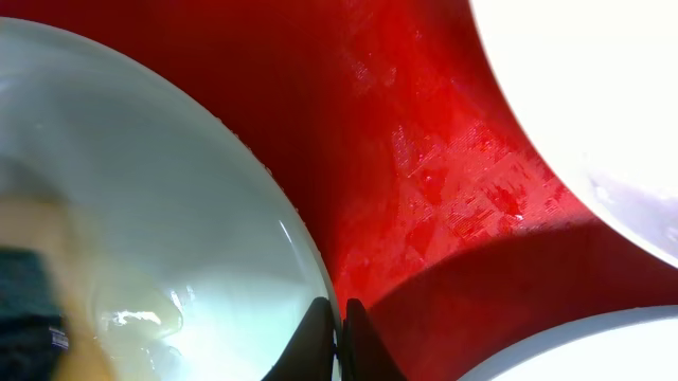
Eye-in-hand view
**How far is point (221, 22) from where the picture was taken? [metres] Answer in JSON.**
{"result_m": 0.094}

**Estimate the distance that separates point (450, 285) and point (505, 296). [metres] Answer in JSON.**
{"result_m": 0.016}

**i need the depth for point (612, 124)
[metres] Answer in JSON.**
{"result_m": 0.081}

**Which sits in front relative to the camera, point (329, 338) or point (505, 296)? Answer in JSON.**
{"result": "point (329, 338)"}

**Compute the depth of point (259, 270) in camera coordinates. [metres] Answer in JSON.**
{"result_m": 0.111}

